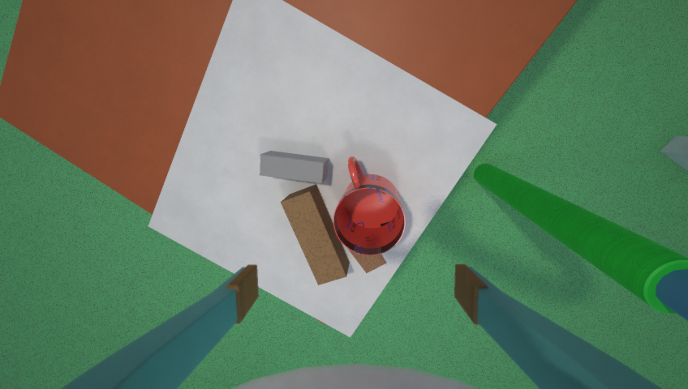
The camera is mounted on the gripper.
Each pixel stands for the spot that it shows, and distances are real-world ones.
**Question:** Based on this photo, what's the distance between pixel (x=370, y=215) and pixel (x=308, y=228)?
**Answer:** around 10.3 centimetres

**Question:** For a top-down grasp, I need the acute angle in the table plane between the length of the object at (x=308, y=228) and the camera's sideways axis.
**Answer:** around 68°

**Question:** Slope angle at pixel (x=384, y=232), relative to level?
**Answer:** around 89°

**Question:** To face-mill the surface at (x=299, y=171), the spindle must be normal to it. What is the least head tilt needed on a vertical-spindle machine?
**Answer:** around 0°

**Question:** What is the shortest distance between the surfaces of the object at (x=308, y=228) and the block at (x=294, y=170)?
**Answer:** around 1.3 centimetres

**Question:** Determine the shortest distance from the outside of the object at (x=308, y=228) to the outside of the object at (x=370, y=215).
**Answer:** around 2.6 centimetres

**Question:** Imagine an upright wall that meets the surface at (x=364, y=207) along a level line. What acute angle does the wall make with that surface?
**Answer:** around 90°

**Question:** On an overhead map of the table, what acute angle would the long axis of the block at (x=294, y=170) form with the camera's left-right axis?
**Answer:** around 6°

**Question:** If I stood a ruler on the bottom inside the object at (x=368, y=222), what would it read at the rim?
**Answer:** around 9.5 centimetres

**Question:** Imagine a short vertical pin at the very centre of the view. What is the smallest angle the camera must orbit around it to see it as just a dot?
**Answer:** around 16°

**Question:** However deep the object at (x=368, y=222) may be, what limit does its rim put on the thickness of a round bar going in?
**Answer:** around 9.2 centimetres

